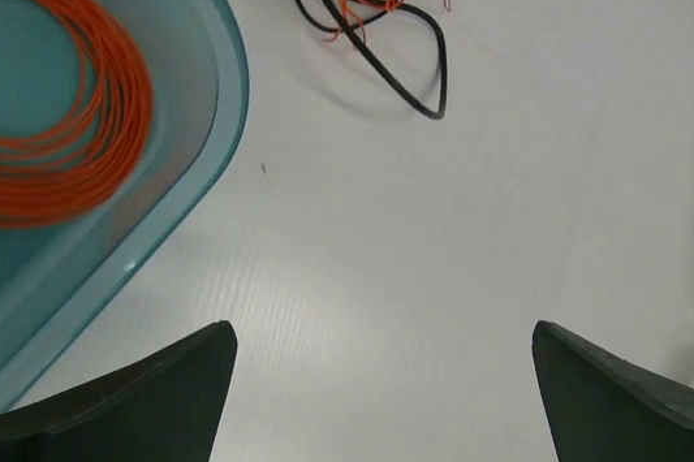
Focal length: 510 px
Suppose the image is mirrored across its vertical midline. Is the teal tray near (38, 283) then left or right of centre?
Right.

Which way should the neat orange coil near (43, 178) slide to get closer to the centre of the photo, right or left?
Right.

